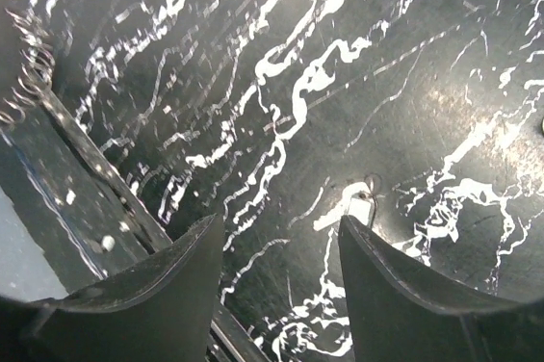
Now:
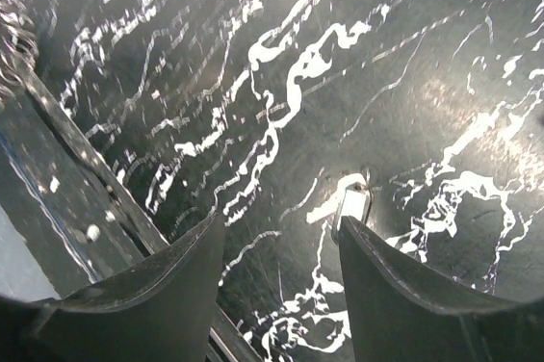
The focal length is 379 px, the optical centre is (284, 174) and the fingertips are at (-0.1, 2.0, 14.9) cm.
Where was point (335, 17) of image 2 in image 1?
[337, 34]
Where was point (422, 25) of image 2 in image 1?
[420, 39]
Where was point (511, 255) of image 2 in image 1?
[512, 259]
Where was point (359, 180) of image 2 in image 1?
[363, 189]
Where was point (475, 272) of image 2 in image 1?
[477, 276]
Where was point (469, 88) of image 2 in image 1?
[467, 98]
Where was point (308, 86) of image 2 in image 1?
[313, 99]
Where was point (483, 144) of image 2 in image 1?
[482, 152]
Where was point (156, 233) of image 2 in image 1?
[169, 242]
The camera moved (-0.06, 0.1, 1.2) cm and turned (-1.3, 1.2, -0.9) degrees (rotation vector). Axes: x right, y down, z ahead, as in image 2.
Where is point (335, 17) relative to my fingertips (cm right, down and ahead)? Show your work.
Same point in image 1: (337, 34)
Lens distortion: small
With the camera's turn undone = (337, 34) rotated by (1.3, -1.2, 0.9) degrees = (332, 25)
Shift in y = 25 - 17 = 8 px, too small to triangulate
Depth by eye ≈ 27.3 cm
Right of the camera = (x - centre x) · depth / focal length = (335 - 284) · 27.3 / 379 = 3.7 cm
Down from the camera = (y - centre y) · depth / focal length = (17 - 174) · 27.3 / 379 = -11.3 cm
From the fingertips = (right, down, depth) - fingertips = (3.7, -11.3, 27.3) - (-0.1, 2.0, 14.9) = (3.8, -13.3, 12.4) cm
Would closing now pinch that exact spot? no
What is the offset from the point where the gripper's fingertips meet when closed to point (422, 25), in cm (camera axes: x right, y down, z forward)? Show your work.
Same point in image 1: (420, 39)
Lens distortion: small
With the camera's turn undone = (420, 39) rotated by (1.3, -1.2, 0.9) degrees = (414, 32)
Shift in x = 414 - 422 = -8 px, too small to triangulate
Depth by eye ≈ 24.9 cm
Right of the camera = (x - centre x) · depth / focal length = (422 - 284) · 24.9 / 379 = 9.1 cm
Down from the camera = (y - centre y) · depth / focal length = (25 - 174) · 24.9 / 379 = -9.8 cm
From the fingertips = (right, down, depth) - fingertips = (9.1, -9.8, 24.9) - (-0.1, 2.0, 14.9) = (9.2, -11.8, 10.0) cm
Would closing now pinch that exact spot? no
